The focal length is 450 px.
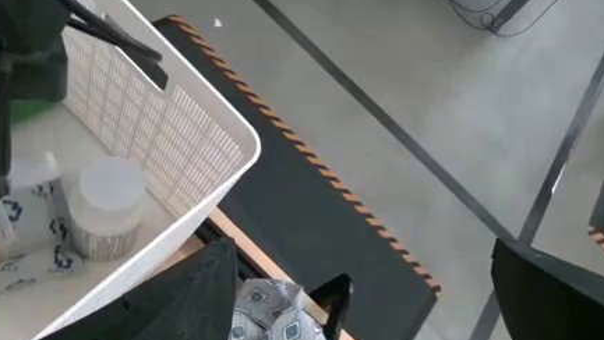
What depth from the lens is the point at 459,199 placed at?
6.475 ft

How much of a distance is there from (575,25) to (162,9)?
301.1 cm

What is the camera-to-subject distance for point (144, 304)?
0.073 meters

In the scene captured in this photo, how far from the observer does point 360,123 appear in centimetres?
194.7

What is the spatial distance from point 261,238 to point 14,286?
108.7 cm

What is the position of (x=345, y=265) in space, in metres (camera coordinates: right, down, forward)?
(0.153, 0.334, 1.569)

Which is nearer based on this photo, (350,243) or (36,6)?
(36,6)

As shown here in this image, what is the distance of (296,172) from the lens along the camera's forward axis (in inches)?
66.19

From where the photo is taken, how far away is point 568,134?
258.0 centimetres

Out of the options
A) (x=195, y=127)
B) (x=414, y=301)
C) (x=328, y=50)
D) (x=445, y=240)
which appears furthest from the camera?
(x=328, y=50)

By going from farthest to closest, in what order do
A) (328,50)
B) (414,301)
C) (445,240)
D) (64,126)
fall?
(328,50) → (445,240) → (414,301) → (64,126)

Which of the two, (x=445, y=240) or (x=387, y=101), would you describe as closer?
(x=445, y=240)

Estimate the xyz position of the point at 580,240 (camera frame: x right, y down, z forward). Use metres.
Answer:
(1.411, 0.357, 2.184)

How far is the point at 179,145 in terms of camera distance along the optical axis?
0.437 m

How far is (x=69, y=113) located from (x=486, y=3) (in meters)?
2.836

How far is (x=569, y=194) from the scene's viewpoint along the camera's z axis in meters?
2.323

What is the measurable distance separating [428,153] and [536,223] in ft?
2.123

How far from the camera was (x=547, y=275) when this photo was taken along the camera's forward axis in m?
0.081

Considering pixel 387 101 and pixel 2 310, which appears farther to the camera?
pixel 387 101

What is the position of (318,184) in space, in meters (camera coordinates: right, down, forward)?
(0.066, 0.055, 1.692)

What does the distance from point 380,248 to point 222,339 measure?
161.1cm

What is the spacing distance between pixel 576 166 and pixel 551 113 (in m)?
0.359

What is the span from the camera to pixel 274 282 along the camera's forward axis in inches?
19.23
